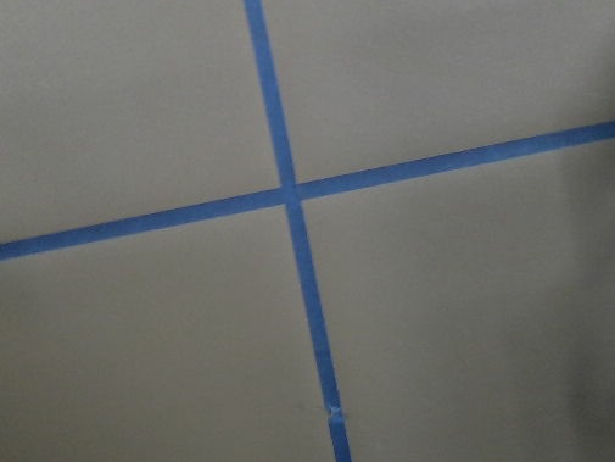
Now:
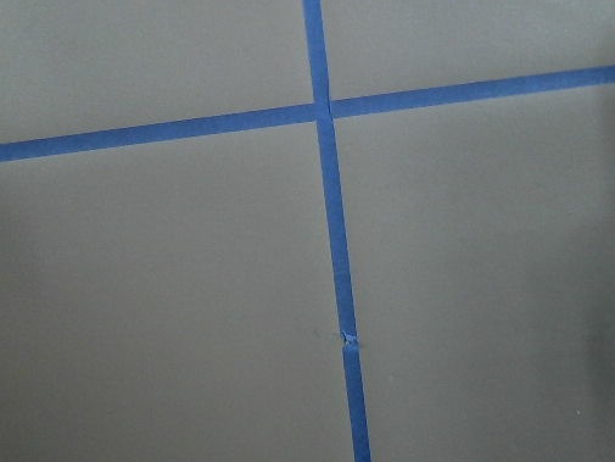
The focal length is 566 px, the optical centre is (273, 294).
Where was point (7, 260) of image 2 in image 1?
[9, 287]
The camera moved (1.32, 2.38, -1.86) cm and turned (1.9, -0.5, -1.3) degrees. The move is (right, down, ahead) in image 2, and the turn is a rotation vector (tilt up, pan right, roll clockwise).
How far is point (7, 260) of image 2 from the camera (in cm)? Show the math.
In image 1: (9, 287)
Lens distortion: small
With the camera's turn undone = (9, 287) rotated by (-1.9, 0.5, 1.3) degrees = (15, 300)
Disparity in y = 300 - 260 = 40 px
Pixels from centre = 300 - 294 = 6 px
Depth = (focal length * move down - pixels from centre * move ahead) / disparity = (566 * 2.38 - 6 * (-1.86)) / 40 = (1347.08 - (-11.16)) / 40 = 1358.24 / 40 = 34.0 cm
